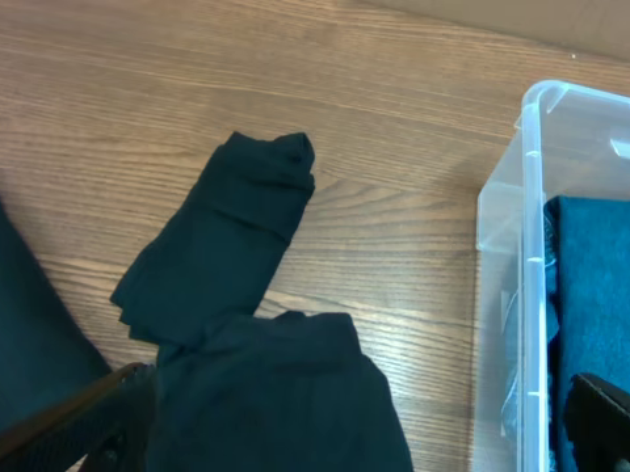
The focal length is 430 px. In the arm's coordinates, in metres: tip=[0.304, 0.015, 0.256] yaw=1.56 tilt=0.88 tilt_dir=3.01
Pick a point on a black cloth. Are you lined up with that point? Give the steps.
Black cloth: at (21, 361)
Spot straight below the gripper: (308, 411)
Gap right in the picture ≈ -0.191 m
Gap up in the picture ≈ 0.026 m
Picture right, in the arm's axes = (cos(yaw), sin(yaw)) = (cos(1.56), sin(1.56)) = (0.011, 1.000)
Picture up, in the arm's axes = (-sin(yaw), cos(yaw)) = (-1.000, 0.011)
Move = gap right × picture right + gap up × picture up = -0.191 × (0.011, 1.000) + 0.026 × (-1.000, 0.011) = (-0.028, -0.191) m
Target = tip + move = (0.304, 0.015) + (-0.028, -0.191) = (0.276, -0.176) m
Length of the move = √((-0.028)² + (-0.191)²) = 0.193 m
Lined up (within 0.02 m)? 0.193 ≥ 0.02, so no
